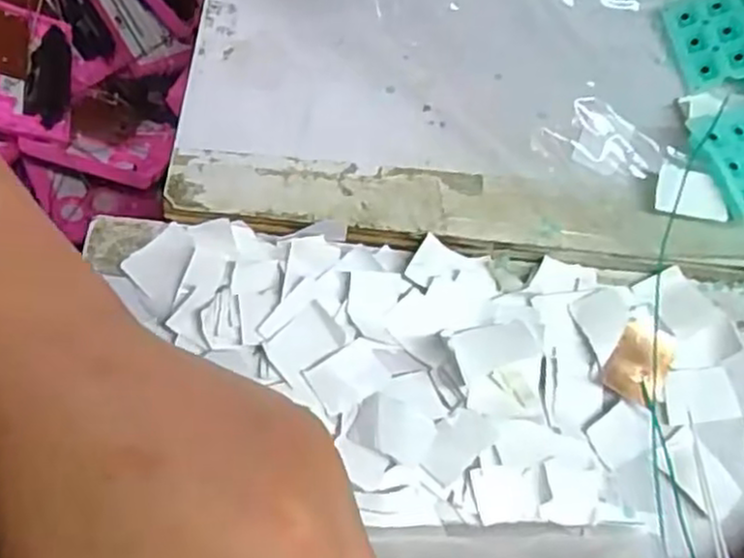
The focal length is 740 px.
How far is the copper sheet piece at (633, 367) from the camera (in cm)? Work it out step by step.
Opposite edges: (661, 330), (621, 399)
Actual size ≈ 3.0 cm
Apparent size = √((661 − 621)² + (399 − 330)²) = 80 px
Distance from the camera = focal length × actual size / apparent size = 740 × 3.0 / 80 = 27.8 cm
